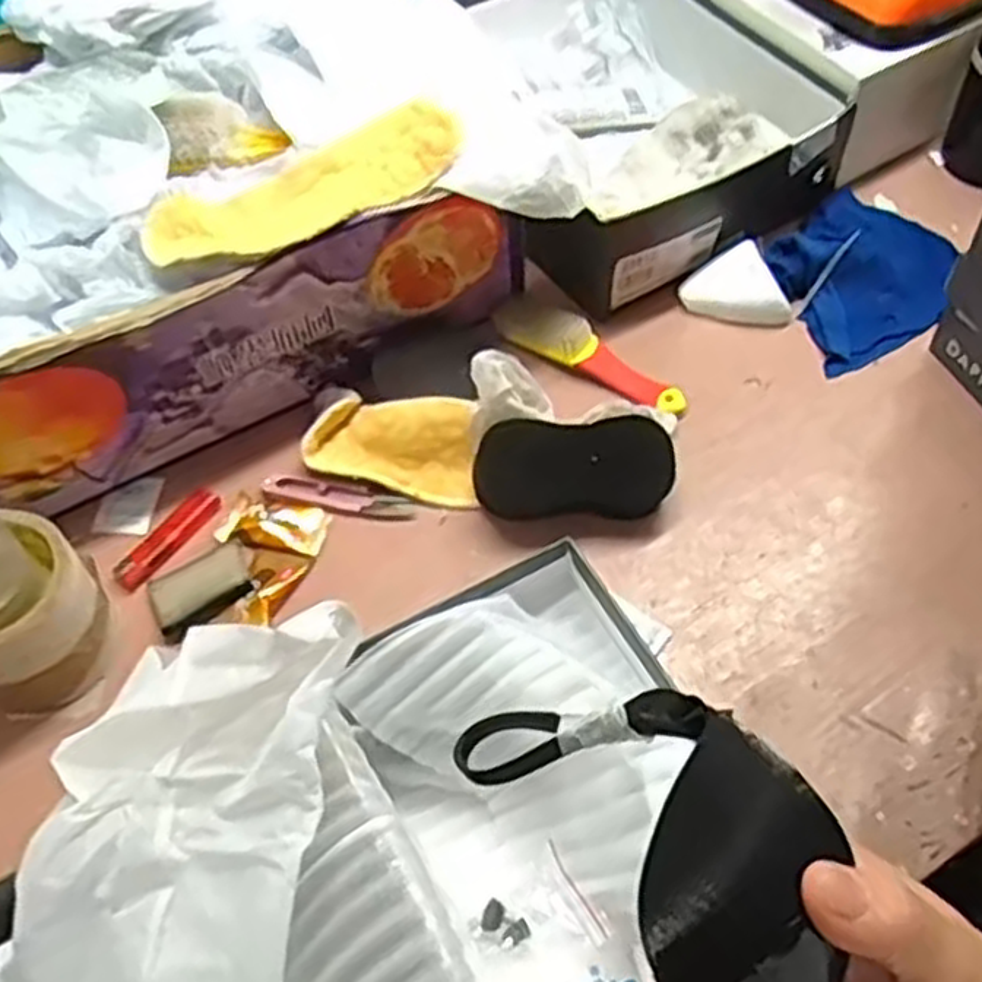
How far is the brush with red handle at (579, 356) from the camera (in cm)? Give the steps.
Opposite edges: (496, 311), (688, 405)
Physical size ≈ 15.7 cm
Size in the image = sqrt((688 - 496)^2 + (405 - 311)^2) = 214 px
Focal length ≈ 1000 px
Distance = focal length * physical size / size in the image = 1000 * 15.7 / 214 = 73.4 cm
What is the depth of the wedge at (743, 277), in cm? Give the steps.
Opposite edges: (735, 245), (783, 326)
Physical size ≈ 7.3 cm
Size in the image = sqrt((783 - 735)^2 + (326 - 245)^2) = 94 px
Distance = focal length * physical size / size in the image = 1000 * 7.3 / 94 = 77.7 cm
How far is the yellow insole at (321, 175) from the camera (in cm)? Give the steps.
Opposite edges: (144, 255), (462, 129)
Physical size ≈ 21.0 cm
Size in the image = sqrt((462 - 144)^2 + (255 - 129)^2) = 342 px
Distance = focal length * physical size / size in the image = 1000 * 21.0 / 342 = 61.4 cm
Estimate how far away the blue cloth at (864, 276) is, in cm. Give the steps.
Opposite edges: (800, 320), (948, 239)
Physical size ≈ 13.4 cm
Size in the image = sqrt((948 - 800)^2 + (320 - 239)^2) = 169 px
Distance = focal length * physical size / size in the image = 1000 * 13.4 / 169 = 79.3 cm
